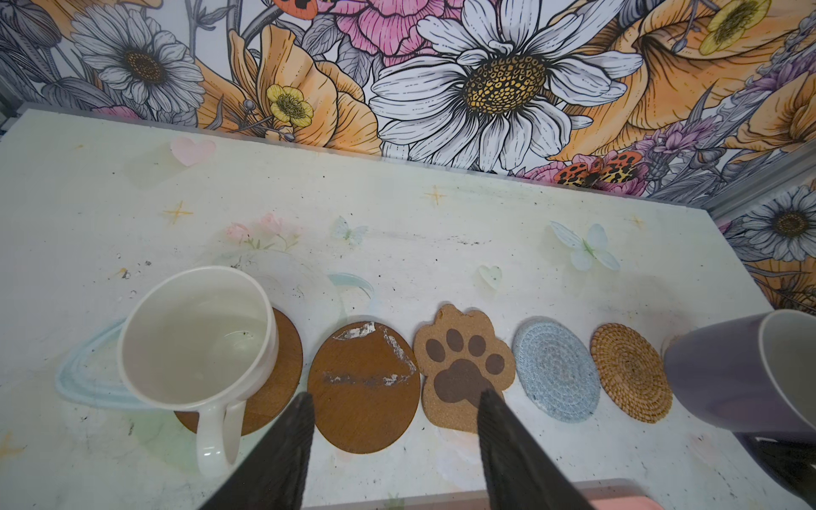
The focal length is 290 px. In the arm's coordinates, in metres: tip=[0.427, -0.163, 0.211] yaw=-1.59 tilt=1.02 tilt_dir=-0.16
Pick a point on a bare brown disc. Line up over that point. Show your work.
Bare brown disc: pixel (362, 387)
Where the gripper would land: (354, 422)
Error right in the image ≈ 0.005 m
Error up in the image ≈ 0.026 m
Image right, in the arm's axes = (cos(yaw), sin(yaw)) = (cos(-1.59), sin(-1.59)) = (-0.019, -1.000)
Image up, in the arm's axes = (-sin(yaw), cos(yaw)) = (1.000, -0.019)
Move = error right × image right + error up × image up = 0.005 × (-0.019, -1.000) + 0.026 × (1.000, -0.019) = (0.026, -0.005) m
New position = tip + move = (0.427, -0.163) + (0.026, -0.005) = (0.453, -0.168) m
Length of the move = √(0.026² + (-0.005)²) = 0.026 m
Lined up before moving (within 0.02 m)? 0.026 ≥ 0.02, so no
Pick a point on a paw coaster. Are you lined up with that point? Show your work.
Paw coaster: pixel (463, 366)
Where the gripper would land: (354, 422)
Error right in the image ≈ 0.113 m
Error up in the image ≈ 0.048 m
Image right, in the arm's axes = (cos(yaw), sin(yaw)) = (cos(-1.59), sin(-1.59)) = (-0.019, -1.000)
Image up, in the arm's axes = (-sin(yaw), cos(yaw)) = (1.000, -0.019)
Move = error right × image right + error up × image up = 0.113 × (-0.019, -1.000) + 0.048 × (1.000, -0.019) = (0.046, -0.114) m
New position = tip + move = (0.427, -0.163) + (0.046, -0.114) = (0.473, -0.277) m
Length of the move = √(0.046² + (-0.114)²) = 0.123 m
Lined up (within 0.02 m)? 0.123 ≥ 0.02, so no
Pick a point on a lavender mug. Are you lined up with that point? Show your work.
Lavender mug: pixel (724, 375)
Where the gripper would land: (354, 422)
Error right in the image ≈ 0.299 m
Error up in the image ≈ 0.029 m
Image right, in the arm's axes = (cos(yaw), sin(yaw)) = (cos(-1.59), sin(-1.59)) = (-0.019, -1.000)
Image up, in the arm's axes = (-sin(yaw), cos(yaw)) = (1.000, -0.019)
Move = error right × image right + error up × image up = 0.299 × (-0.019, -1.000) + 0.029 × (1.000, -0.019) = (0.023, -0.300) m
New position = tip + move = (0.427, -0.163) + (0.023, -0.300) = (0.450, -0.463) m
Length of the move = √(0.023² + (-0.300)²) = 0.301 m
Lined up (within 0.02 m)? 0.301 ≥ 0.02, so no
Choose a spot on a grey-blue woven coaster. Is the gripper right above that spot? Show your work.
Grey-blue woven coaster: pixel (556, 371)
Where the gripper would land: (354, 422)
Error right in the image ≈ 0.227 m
Error up in the image ≈ 0.046 m
Image right, in the arm's axes = (cos(yaw), sin(yaw)) = (cos(-1.59), sin(-1.59)) = (-0.019, -1.000)
Image up, in the arm's axes = (-sin(yaw), cos(yaw)) = (1.000, -0.019)
Move = error right × image right + error up × image up = 0.227 × (-0.019, -1.000) + 0.046 × (1.000, -0.019) = (0.042, -0.228) m
New position = tip + move = (0.427, -0.163) + (0.042, -0.228) = (0.469, -0.391) m
Length of the move = √(0.042² + (-0.228)²) = 0.232 m
Lined up (within 0.02 m)? 0.232 ≥ 0.02, so no
